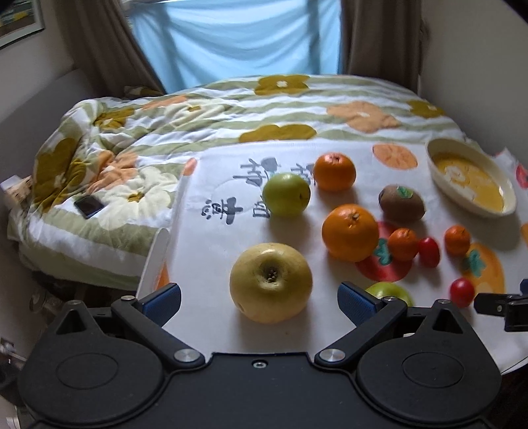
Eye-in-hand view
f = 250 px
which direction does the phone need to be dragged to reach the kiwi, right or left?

right

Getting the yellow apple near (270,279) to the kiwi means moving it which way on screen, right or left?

right

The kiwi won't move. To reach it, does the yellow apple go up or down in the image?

up

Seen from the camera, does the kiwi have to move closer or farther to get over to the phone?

farther

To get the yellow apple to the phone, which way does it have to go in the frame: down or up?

up

